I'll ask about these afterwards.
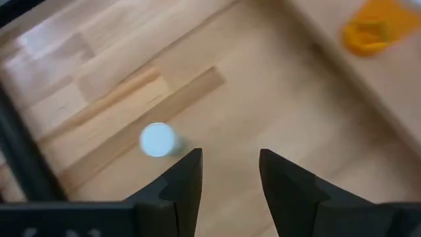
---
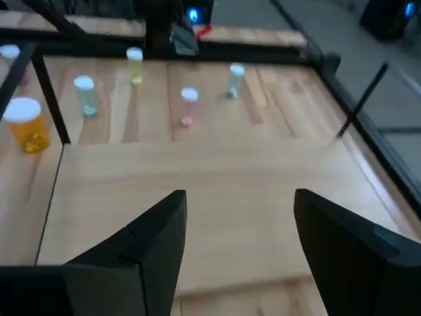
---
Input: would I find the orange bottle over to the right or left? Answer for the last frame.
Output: Left
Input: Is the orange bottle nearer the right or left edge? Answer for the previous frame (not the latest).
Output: Right
